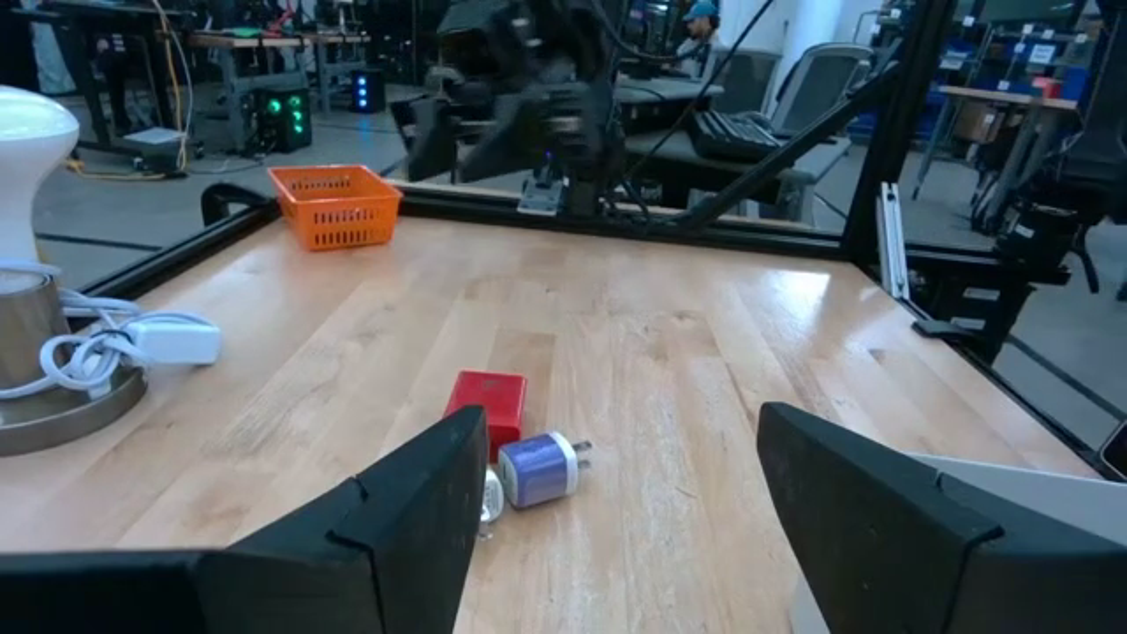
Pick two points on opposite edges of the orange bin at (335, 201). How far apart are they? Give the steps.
True size ≈ 12.1 cm
Edge pixels: (280, 208), (398, 208)
Size in the image = 398 - 280 = 118 px
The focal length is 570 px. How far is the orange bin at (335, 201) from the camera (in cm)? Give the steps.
Depth = focal length · true size / size in the image = 570 · 12.1 / 118 = 58.4 cm
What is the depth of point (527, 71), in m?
0.436
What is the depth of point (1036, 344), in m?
2.864
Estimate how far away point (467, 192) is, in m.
0.782
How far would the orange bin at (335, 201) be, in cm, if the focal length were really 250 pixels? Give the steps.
Depth = focal length · true size / size in the image = 250 · 12.1 / 118 = 25.6 cm
